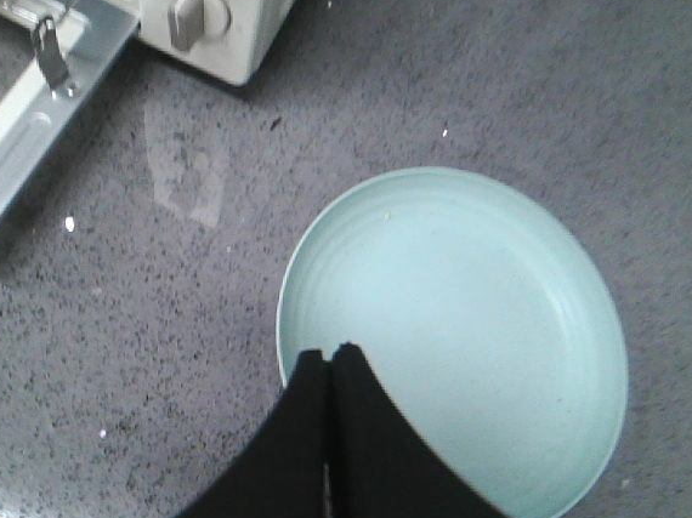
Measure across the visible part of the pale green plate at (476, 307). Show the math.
Physical span ≈ 20.0 cm
Opposite edges: (308, 230), (622, 420)
Span in the image = √((622 - 308)² + (420 - 230)²) = 367 px
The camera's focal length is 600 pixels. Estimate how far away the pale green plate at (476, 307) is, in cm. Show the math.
Depth = focal length × physical span / span in the image = 600 × 20.0 / 367 = 32.7 cm
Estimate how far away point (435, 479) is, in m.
0.071
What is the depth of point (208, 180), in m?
0.349
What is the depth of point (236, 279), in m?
0.332
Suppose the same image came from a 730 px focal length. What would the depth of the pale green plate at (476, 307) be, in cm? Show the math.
Depth = focal length × physical span / span in the image = 730 × 20.0 / 367 = 39.8 cm
